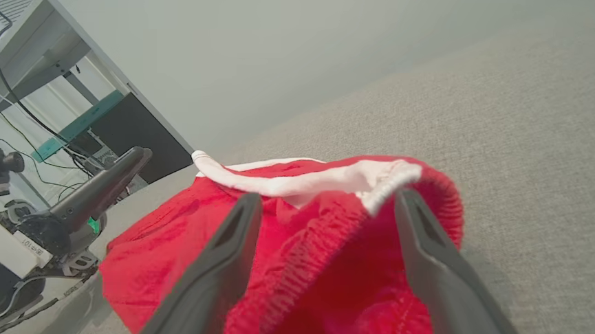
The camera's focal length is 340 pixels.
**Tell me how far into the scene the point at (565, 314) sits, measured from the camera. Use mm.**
106 millimetres

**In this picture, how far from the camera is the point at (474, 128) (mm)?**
202 millimetres

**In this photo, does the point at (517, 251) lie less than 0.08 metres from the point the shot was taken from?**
no

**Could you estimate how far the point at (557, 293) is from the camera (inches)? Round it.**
4 inches

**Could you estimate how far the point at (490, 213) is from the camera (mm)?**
151 millimetres

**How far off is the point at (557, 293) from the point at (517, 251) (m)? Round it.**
0.02 metres

